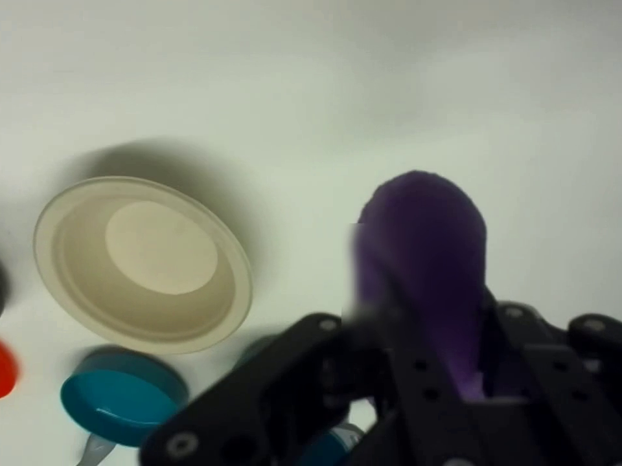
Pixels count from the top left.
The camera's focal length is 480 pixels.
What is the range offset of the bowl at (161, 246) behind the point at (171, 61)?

Approximately 76 millimetres

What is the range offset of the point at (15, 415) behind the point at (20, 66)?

Approximately 213 millimetres

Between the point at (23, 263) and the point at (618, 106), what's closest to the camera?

The point at (618, 106)

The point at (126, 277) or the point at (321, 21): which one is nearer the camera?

The point at (321, 21)

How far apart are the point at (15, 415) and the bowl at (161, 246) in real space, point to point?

Approximately 310 millimetres

